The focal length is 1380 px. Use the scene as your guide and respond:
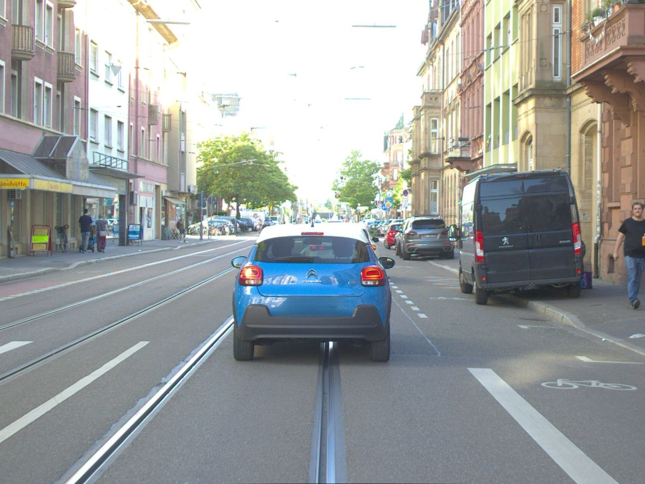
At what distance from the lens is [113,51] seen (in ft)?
221

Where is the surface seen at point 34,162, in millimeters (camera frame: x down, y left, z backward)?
(-2699, 9818, -47266)

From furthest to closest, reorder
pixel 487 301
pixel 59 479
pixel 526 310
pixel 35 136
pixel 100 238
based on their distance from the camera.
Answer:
pixel 100 238 > pixel 35 136 > pixel 487 301 > pixel 526 310 > pixel 59 479

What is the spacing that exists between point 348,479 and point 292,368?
5990mm

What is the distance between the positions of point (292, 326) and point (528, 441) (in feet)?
15.1

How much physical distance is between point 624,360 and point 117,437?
25.9 feet

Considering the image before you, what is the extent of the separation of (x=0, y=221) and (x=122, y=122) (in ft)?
85.4

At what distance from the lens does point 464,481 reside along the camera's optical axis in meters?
8.23

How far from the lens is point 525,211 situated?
85.3 feet

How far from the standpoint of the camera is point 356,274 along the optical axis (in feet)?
46.5

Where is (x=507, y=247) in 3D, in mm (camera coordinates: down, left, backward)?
(105, -3478, -25981)

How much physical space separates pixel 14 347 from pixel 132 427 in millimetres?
6450

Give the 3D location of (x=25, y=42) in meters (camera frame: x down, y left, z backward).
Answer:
(-7.10, 10.61, -49.48)

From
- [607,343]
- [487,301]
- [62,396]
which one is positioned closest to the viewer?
[62,396]

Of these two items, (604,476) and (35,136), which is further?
(35,136)

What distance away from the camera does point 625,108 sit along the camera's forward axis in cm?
3014

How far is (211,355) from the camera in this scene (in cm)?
1567

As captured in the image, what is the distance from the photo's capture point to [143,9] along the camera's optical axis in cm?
7593

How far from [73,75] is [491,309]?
3625 cm

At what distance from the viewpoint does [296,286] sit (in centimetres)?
1409

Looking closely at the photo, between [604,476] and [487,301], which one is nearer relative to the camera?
[604,476]

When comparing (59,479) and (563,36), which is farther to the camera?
(563,36)

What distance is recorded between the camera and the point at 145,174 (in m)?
74.0
